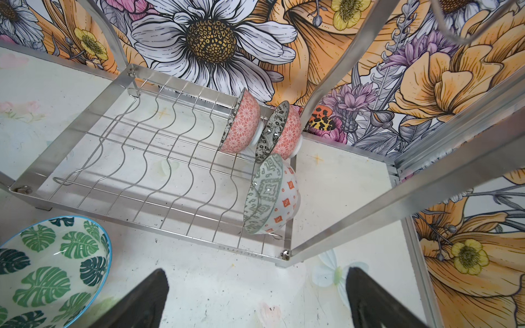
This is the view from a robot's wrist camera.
Q: Horizontally, relative to the floral bowl at column 55, row 258, is the pink bowl at column 243, row 129 left or right in the picture?
A: Right.
Q: If the gripper moves 11 centimetres straight forward, do its fingertips overshoot the position level with the pink bowl at column 243, row 129? (Y/N)
A: N.
Q: Toward the pink bowl at column 243, row 129 in the image: is the floral bowl at column 55, row 258 moved up or down?
A: Up.
